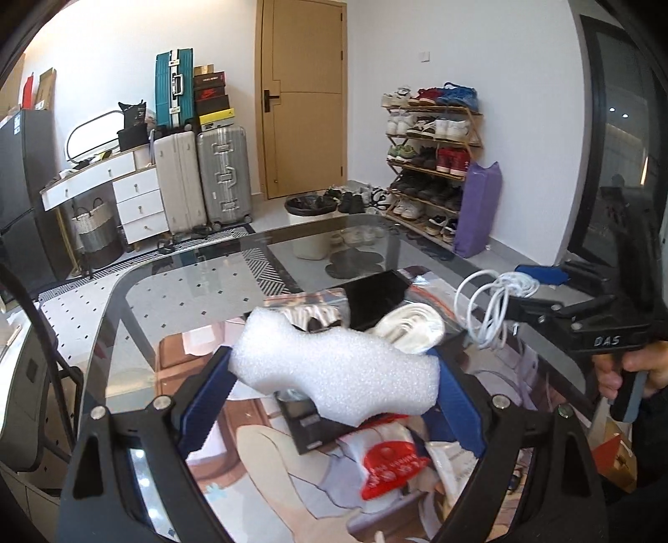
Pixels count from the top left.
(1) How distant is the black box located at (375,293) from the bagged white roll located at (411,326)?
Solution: about 69 mm
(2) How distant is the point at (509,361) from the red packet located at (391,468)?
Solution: about 212 mm
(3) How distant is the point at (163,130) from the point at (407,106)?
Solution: about 1650 mm
